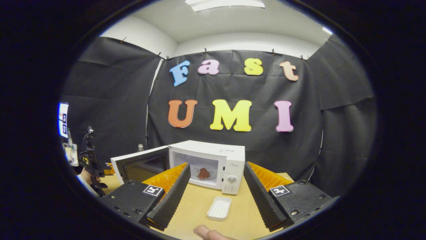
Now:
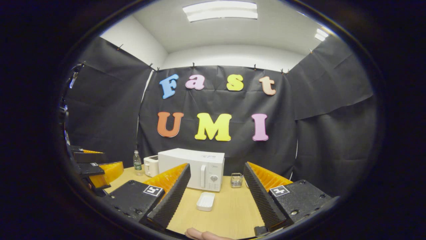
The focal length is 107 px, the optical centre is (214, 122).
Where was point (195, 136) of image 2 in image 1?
[211, 126]
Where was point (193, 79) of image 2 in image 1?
[207, 64]
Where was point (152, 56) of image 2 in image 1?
[160, 46]
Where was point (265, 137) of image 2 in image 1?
[290, 128]
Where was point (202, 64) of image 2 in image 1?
[215, 49]
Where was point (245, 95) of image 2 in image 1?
[265, 80]
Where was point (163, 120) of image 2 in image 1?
[174, 108]
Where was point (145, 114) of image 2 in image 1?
[155, 103]
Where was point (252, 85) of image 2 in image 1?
[272, 70]
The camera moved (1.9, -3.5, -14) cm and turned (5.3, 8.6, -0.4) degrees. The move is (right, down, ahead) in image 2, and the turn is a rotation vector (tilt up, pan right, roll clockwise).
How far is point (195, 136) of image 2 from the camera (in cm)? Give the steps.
Same point in image 1: (211, 126)
Lens distortion: small
Without the rotation = (211, 126) rotated by (-5.3, -8.6, 0.4) degrees = (195, 136)
Disparity in x = 195 - 195 = 0 px, too small to triangulate
Depth: about 107.6 cm
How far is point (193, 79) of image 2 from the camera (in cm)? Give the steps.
Same point in image 1: (207, 64)
Lens distortion: too large to triangulate
Depth: about 121.8 cm
